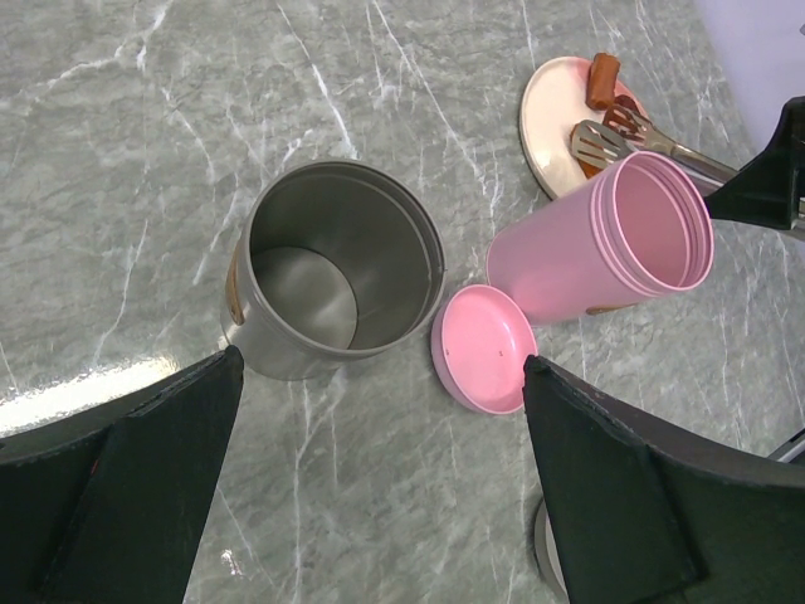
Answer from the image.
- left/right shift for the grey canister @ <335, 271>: Left by 5.1 centimetres
